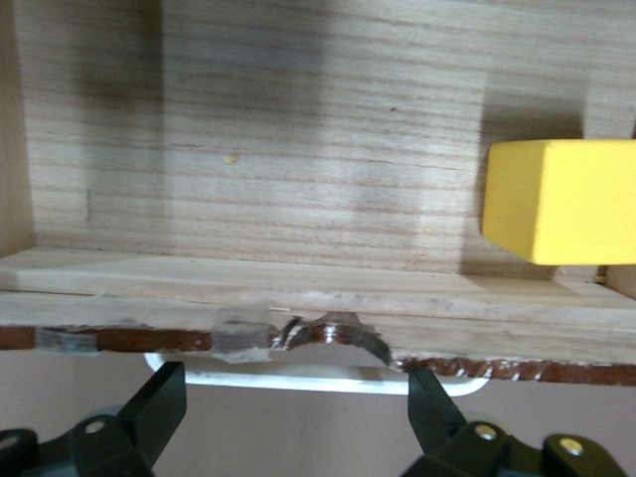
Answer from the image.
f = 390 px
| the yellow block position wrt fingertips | 10.3 centimeters to the right, 7.7 centimeters up, 1.0 centimeters back. |
